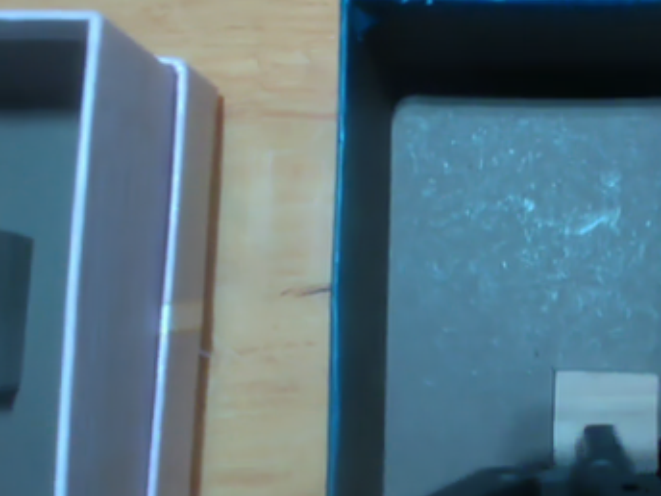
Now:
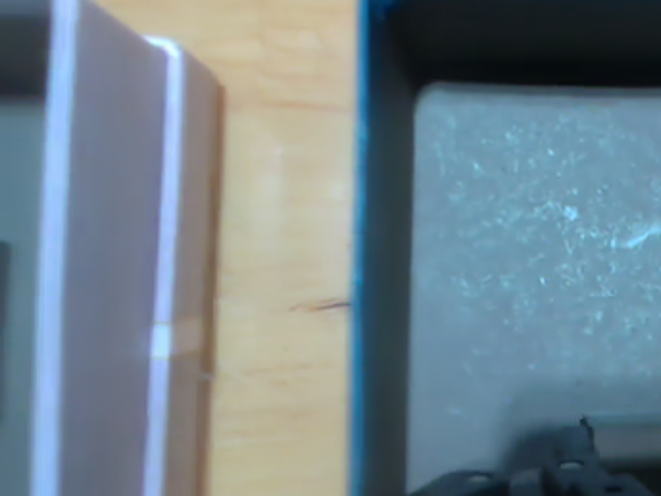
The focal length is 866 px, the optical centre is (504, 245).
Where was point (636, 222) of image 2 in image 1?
[587, 212]
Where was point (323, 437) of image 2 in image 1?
[312, 407]
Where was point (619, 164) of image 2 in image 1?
[571, 163]
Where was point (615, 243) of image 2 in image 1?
[569, 230]
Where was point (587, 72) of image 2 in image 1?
[541, 82]
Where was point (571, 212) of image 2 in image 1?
[529, 204]
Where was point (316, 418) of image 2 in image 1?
[305, 390]
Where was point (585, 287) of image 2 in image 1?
[542, 271]
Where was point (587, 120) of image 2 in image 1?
[542, 125]
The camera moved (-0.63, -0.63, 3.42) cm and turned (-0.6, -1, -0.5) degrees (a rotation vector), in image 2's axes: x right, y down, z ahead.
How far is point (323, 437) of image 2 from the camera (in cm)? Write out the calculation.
In image 1: (312, 407)
Lens distortion: small
Corrected for the turn = (312, 407) rotated by (0.6, 1, 0.5) degrees = (327, 395)
Shift in y = 395 - 437 = -42 px
Pixels from centre = 395 - 245 = 150 px
Depth = (focal length * move down - pixels from centre * move ahead) / shift = (866 * (-0.63) - 150 * 3.42) / (-42) = (-545.58 - 513) / (-42) = -1058.58 / (-42) = 25.2 cm
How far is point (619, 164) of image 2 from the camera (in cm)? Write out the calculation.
In image 1: (571, 163)
Lens distortion: small
Corrected for the turn = (571, 163) rotated by (0.6, 1, 0.5) degrees = (587, 154)
Shift in x = 587 - 619 = -32 px
Pixels from centre = 587 - 504 = 83 px
Depth = (focal length * move right - pixels from centre * move ahead) / shift = (866 * (-0.63) - 83 * 3.42) / (-32) = (-545.58 - 283.86) / (-32) = -829.44 / (-32) = 25.9 cm
